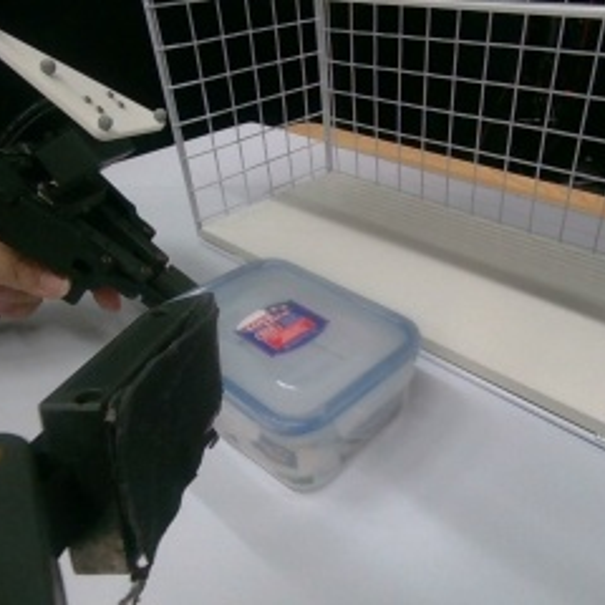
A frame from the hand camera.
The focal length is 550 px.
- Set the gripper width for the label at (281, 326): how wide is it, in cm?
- 3.5 cm
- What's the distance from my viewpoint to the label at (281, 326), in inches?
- 10.6 in
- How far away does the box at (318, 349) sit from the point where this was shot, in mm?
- 253 mm
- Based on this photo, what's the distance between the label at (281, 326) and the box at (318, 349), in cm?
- 2.7 cm
